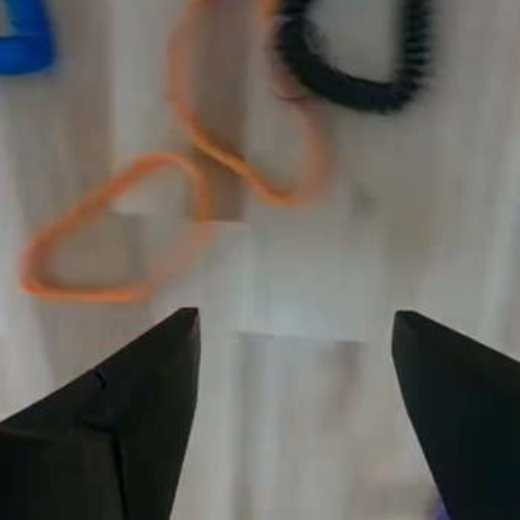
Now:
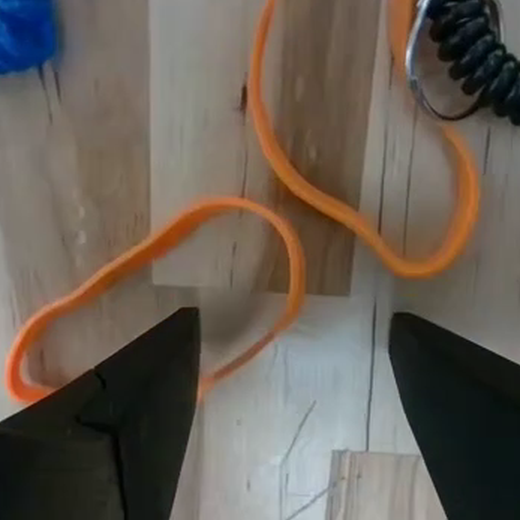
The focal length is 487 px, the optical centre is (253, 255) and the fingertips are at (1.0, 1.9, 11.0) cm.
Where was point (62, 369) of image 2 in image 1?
[57, 276]
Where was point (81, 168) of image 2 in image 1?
[69, 134]
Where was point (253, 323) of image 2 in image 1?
[180, 240]
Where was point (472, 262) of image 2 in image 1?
[321, 198]
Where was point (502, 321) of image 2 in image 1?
[344, 239]
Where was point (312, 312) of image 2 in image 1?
[218, 233]
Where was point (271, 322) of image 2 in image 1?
[192, 240]
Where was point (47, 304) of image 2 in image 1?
[45, 225]
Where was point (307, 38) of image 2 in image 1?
[209, 53]
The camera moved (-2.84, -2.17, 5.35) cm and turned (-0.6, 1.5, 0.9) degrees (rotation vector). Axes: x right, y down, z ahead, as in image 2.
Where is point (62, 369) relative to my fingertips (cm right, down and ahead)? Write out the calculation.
Same point in image 1: (57, 276)
Lens distortion: small
Corrected for the turn = (57, 276) rotated by (0.6, -1.5, -0.9) degrees = (42, 274)
Shift in y = 274 - 369 = -95 px
Pixels from centre = 274 - 255 = 19 px
Depth = (focal length * move down - pixels from centre * move ahead) / shift = (487 * (-2.17) - 19 * 5.35) / (-95) = (-1056.79 - 101.65) / (-95) = -1158.44 / (-95) = 12.2 cm
Right of the camera = (x - centre x) * depth / focal length = (62 - 253) * 12.2 / 487 = -4.8 cm
Down from the camera = (y - centre y) * depth / focal length = (369 - 255) * 12.2 / 487 = 2.9 cm
Offset = (right, down, depth) - fingertips = (-4.8, 2.9, 12.2) - (1.0, 1.9, 11.0) = (-5.8, 1.0, 1.2) cm
Is that point where the fingertips would close? no
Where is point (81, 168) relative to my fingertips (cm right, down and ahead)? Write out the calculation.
Same point in image 1: (69, 134)
Lens distortion: small
Corrected for the turn = (69, 134) rotated by (0.6, -1.5, -0.9) degrees = (52, 130)
Shift in y = 130 - 168 = -38 px
Pixels from centre = 130 - 255 = -125 px
Depth = (focal length * move down - pixels from centre * move ahead) / shift = (487 * (-2.17) - (-125) * 5.35) / (-38) = (-1056.79 - (-668.75)) / (-38) = -388.04 / (-38) = 10.2 cm
Right of the camera = (x - centre x) * depth / focal length = (81 - 253) * 10.2 / 487 = -3.6 cm
Down from the camera = (y - centre y) * depth / focal length = (168 - 255) * 10.2 / 487 = -1.8 cm
Offset = (right, down, depth) - fingertips = (-3.6, -1.8, 10.2) - (1.0, 1.9, 11.0) = (-4.6, -3.7, -0.8) cm
Is that point where the fingertips would close? no
